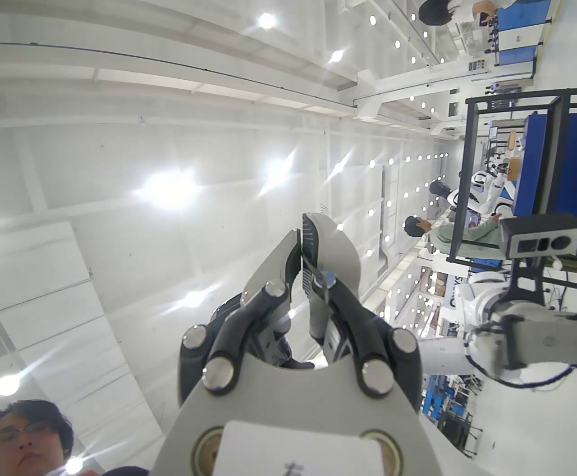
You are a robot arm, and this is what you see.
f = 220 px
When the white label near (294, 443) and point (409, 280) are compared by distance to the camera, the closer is the white label near (294, 443).
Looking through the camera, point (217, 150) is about 3.19 m away.
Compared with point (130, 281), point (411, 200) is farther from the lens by 4.11 m.
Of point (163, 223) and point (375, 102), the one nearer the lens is point (163, 223).
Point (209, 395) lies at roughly 0.05 m from the camera.
